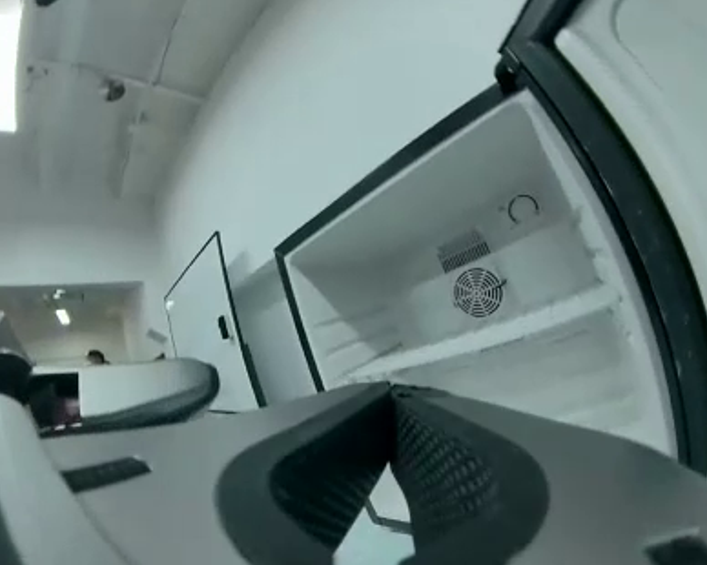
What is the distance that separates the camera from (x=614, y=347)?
0.926ft

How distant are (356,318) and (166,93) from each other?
2.26m

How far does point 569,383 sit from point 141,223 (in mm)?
3335

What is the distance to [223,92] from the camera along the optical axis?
1564 mm

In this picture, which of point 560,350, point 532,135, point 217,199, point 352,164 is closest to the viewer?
point 532,135

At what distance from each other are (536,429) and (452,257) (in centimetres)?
39.6

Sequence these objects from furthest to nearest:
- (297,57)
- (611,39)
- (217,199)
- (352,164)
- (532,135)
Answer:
(217,199), (297,57), (352,164), (532,135), (611,39)

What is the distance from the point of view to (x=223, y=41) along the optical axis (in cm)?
134.0

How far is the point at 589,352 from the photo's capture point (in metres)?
0.31

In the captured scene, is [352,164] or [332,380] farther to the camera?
[352,164]

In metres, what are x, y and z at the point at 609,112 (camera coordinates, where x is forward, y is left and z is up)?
(0.090, -0.132, 0.086)

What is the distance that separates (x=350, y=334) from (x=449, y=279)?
0.605 ft

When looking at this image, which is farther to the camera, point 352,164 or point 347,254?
point 352,164

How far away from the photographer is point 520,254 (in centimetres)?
36.0

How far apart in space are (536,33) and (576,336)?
379 millimetres

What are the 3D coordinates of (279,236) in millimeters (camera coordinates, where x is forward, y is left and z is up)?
(1170, 321, 196)

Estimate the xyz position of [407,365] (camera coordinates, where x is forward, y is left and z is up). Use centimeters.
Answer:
(34.0, -6.6, -10.6)

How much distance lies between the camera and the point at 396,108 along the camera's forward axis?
0.76m

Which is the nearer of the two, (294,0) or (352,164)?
(352,164)

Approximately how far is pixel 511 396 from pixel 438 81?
0.83 m

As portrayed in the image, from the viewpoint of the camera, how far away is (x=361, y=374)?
391 millimetres

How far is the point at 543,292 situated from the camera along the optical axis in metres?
0.34

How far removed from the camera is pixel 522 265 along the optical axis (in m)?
0.36
